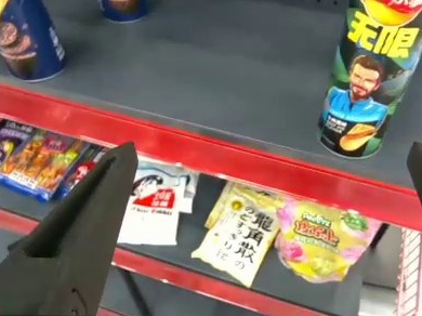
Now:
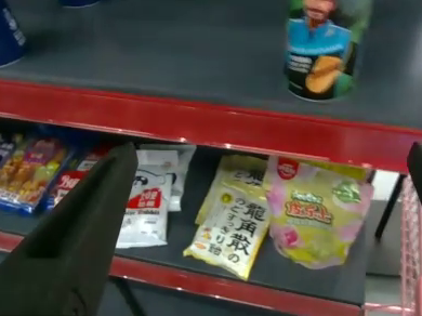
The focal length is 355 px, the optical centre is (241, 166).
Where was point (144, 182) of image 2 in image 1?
[159, 181]
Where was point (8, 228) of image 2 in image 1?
[24, 212]
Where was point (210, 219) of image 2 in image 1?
[220, 224]
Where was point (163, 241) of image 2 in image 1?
[173, 242]
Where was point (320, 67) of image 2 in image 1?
[355, 132]
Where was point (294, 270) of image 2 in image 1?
[295, 281]
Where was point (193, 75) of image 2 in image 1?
[233, 116]
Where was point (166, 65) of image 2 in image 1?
[207, 102]
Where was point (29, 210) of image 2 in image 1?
[46, 197]
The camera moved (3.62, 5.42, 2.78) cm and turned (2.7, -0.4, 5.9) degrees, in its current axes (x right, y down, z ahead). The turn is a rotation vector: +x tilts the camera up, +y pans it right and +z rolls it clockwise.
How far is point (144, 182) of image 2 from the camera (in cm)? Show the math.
Same point in image 1: (159, 181)
Lens distortion: small
With the camera's turn undone = (159, 181) rotated by (-2.7, 0.4, -5.9) degrees = (164, 206)
Parallax in y = 206 - 182 = 24 px
Pixels from centre = 206 - 166 = 40 px
Depth = (focal length * move down - pixels from centre * move ahead) / parallax = (355 * 5.42 - 40 * 2.78) / 24 = (1924.1 - 111.2) / 24 = 1812.9 / 24 = 75.5 cm
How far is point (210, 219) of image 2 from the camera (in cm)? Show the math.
Same point in image 1: (220, 224)
Lens distortion: small
With the camera's turn undone = (220, 224) rotated by (-2.7, 0.4, -5.9) degrees = (229, 243)
Parallax in y = 243 - 219 = 24 px
Pixels from centre = 243 - 166 = 77 px
Depth = (focal length * move down - pixels from centre * move ahead) / parallax = (355 * 5.42 - 77 * 2.78) / 24 = (1924.1 - 214.06) / 24 = 1710.04 / 24 = 71.3 cm
